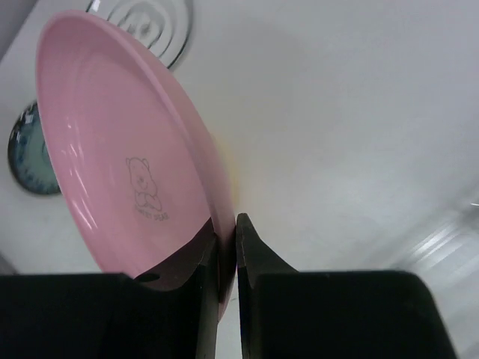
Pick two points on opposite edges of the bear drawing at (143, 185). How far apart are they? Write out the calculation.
Actual size: about 3.5 cm
Opposite edges: (136, 157), (149, 207)
Size in pixels = sqrt((149 - 136)^2 + (207 - 157)^2) = 52 px
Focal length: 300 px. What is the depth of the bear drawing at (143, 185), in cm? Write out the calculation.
Depth = focal length * actual size / size in pixels = 300 * 3.5 / 52 = 20.2 cm
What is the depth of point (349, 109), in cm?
35.4
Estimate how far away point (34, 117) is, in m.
0.448
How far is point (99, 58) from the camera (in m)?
0.168
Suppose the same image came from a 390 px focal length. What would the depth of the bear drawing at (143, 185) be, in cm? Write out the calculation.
Depth = focal length * actual size / size in pixels = 390 * 3.5 / 52 = 26.2 cm
